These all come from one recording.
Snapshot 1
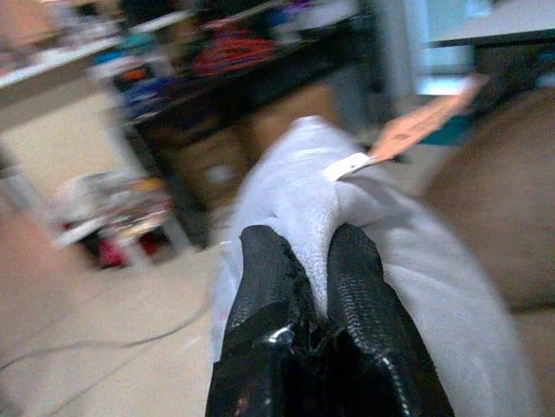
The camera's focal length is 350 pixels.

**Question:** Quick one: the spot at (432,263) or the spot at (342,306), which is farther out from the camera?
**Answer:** In terms of distance to the camera, between the spot at (342,306) and the spot at (432,263) the larger belongs to the spot at (432,263).

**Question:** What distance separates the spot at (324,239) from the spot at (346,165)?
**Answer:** The direct distance between the spot at (324,239) and the spot at (346,165) works out to 4.1 cm.

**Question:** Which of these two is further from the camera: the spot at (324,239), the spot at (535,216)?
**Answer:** Of the spot at (324,239) and the spot at (535,216), the one with the larger depth is the spot at (535,216).

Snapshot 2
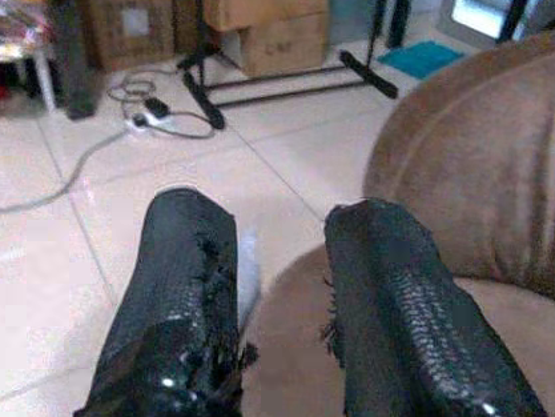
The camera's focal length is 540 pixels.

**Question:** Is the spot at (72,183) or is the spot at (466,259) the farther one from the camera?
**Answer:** Of the spot at (72,183) and the spot at (466,259), the one farther from the camera is the spot at (72,183).

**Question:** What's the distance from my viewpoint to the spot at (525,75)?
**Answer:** The spot at (525,75) has a depth from the camera of 64.7 cm.

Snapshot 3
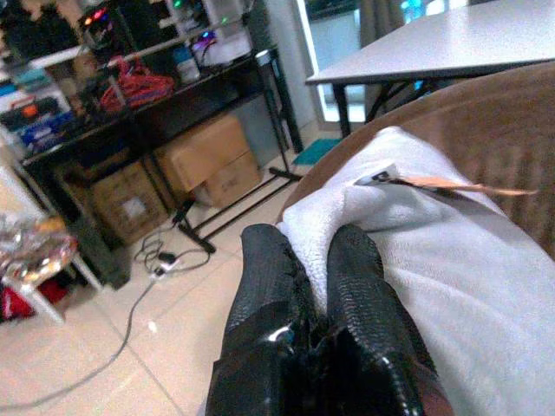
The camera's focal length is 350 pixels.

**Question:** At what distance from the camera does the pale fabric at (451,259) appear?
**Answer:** The depth of the pale fabric at (451,259) is 10.8 cm.

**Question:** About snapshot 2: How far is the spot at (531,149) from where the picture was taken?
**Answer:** The image puts the spot at (531,149) at a depth of 65.5 cm.

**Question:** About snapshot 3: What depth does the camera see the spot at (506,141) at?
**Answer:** Along the camera's viewing axis, the spot at (506,141) is 51.8 cm out.

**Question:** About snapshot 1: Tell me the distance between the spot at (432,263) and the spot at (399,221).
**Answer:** A string stretched from the spot at (432,263) to the spot at (399,221) would measure 1.8 cm.

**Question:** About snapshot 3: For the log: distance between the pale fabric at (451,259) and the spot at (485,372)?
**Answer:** In the real scene, the pale fabric at (451,259) and the spot at (485,372) are separated by 3.5 cm, point to point.

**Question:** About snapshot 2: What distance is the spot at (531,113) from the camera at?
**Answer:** By my estimate, the spot at (531,113) is 64.5 cm from the camera.

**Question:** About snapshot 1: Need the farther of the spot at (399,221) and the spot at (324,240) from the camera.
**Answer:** Looking at the spot at (399,221) and the spot at (324,240), the one further back is the spot at (399,221).

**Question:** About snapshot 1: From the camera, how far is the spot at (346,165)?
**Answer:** Relative to the camera, the spot at (346,165) sits at a depth of 11.1 cm.

